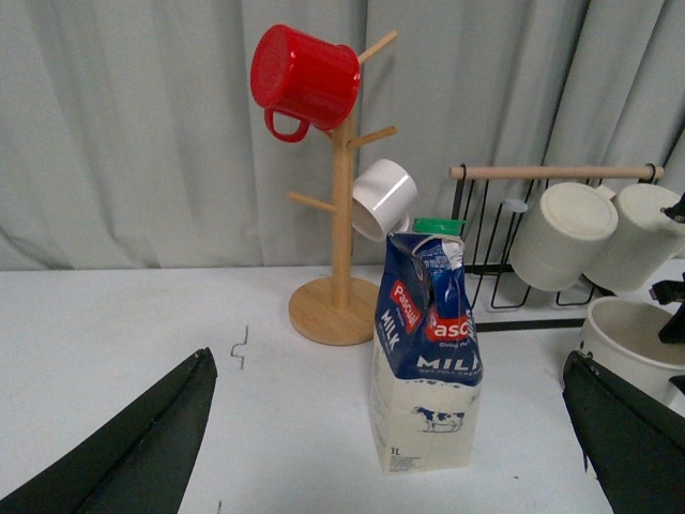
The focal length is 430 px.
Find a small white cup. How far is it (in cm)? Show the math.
Position in the image: (383, 192)
Endpoints: (372, 240), (392, 161)
Span in pixels = sqrt((392 - 372)^2 + (240 - 161)^2) = 81 px
True span ≈ 9.0 cm
Distance = focal length * true span / span in pixels = 430 * 9.0 / 81 = 47.8 cm
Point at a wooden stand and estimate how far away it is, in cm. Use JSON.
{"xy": [332, 310], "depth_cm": 50.8}
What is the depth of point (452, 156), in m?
0.523
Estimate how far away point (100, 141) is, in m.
0.484
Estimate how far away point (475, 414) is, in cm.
31.6
